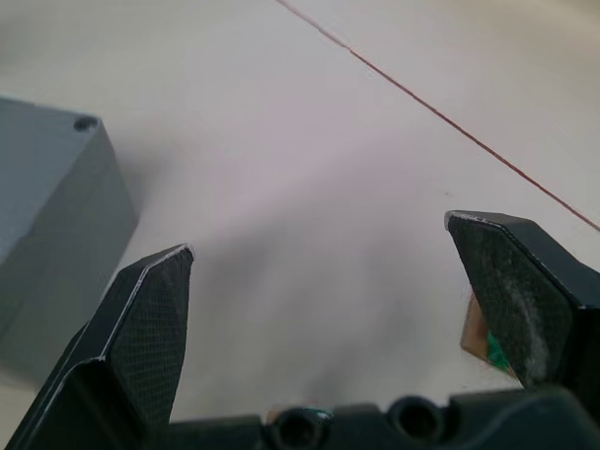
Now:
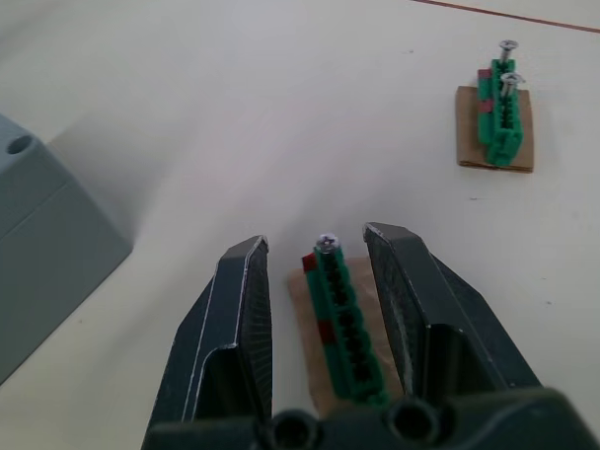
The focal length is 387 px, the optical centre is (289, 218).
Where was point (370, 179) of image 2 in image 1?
[361, 342]
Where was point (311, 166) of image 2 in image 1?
[309, 305]
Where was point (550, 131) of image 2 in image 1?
hidden
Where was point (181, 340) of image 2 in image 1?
on the gripper
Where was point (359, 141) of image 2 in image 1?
[363, 293]
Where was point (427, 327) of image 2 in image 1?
on the gripper
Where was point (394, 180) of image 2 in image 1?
[382, 351]
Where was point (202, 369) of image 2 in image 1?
on the gripper
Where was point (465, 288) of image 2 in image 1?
on the gripper
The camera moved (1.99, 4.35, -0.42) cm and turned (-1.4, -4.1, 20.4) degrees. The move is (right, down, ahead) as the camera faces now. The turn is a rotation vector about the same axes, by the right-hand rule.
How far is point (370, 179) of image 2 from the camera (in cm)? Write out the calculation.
In image 1: (361, 342)
Lens distortion: small
Corrected for the turn = (361, 342) rotated by (1.4, 4.1, -20.4) degrees = (427, 296)
Shift in y = 296 - 179 = 117 px
Pixels from centre = 296 - 218 = 78 px
Depth = (focal length × move down - pixels from centre × move ahead) / shift = (387 × 4.35 - 78 × (-0.42)) / 117 = (1683.45 - (-32.76)) / 117 = 1716.21 / 117 = 14.7 cm
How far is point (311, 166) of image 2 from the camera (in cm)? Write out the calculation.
In image 1: (309, 305)
Lens distortion: small
Corrected for the turn = (309, 305) rotated by (1.4, 4.1, -20.4) degrees = (364, 279)
Shift in y = 279 - 166 = 113 px
Pixels from centre = 279 - 218 = 61 px
Depth = (focal length × move down - pixels from centre × move ahead) / shift = (387 × 4.35 - 61 × (-0.42)) / 113 = (1683.45 - (-25.62)) / 113 = 1709.07 / 113 = 15.1 cm
